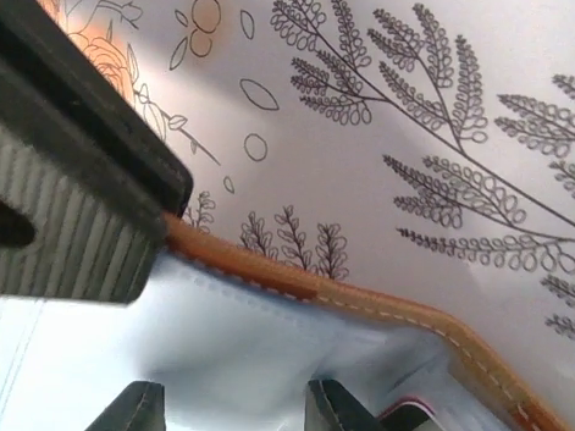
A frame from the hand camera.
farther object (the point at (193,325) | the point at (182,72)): The point at (182,72).
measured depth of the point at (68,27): 5.6 in.
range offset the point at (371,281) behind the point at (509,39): 0.8 in.
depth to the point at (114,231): 2.5 in.
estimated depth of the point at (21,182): 2.3 in.
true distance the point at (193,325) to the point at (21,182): 1.5 in.
